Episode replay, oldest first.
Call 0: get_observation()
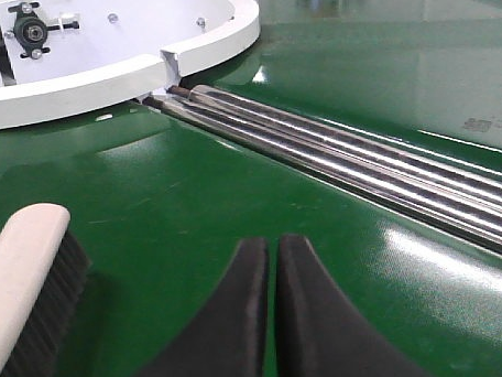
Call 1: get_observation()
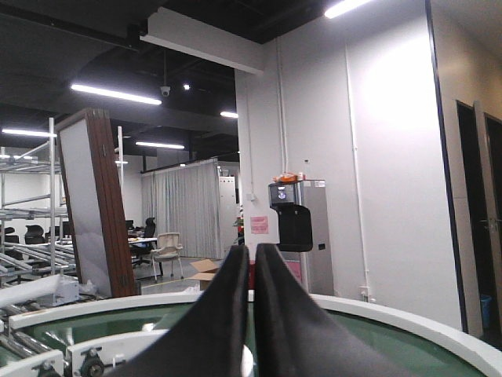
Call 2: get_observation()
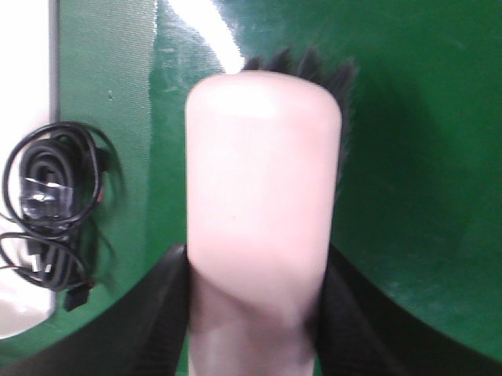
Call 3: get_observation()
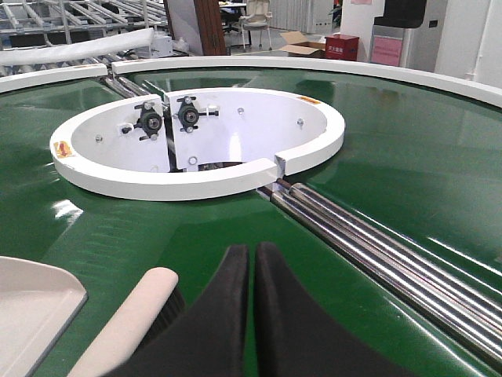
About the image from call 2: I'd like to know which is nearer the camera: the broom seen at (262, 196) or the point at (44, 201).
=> the broom seen at (262, 196)
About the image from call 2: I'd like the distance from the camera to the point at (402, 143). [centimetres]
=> 19.9 centimetres
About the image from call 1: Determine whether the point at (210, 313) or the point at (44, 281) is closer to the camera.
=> the point at (210, 313)
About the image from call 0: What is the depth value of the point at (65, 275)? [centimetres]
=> 33.9 centimetres
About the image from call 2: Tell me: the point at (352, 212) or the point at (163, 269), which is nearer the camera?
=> the point at (163, 269)
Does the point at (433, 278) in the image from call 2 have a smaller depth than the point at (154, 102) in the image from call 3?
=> yes
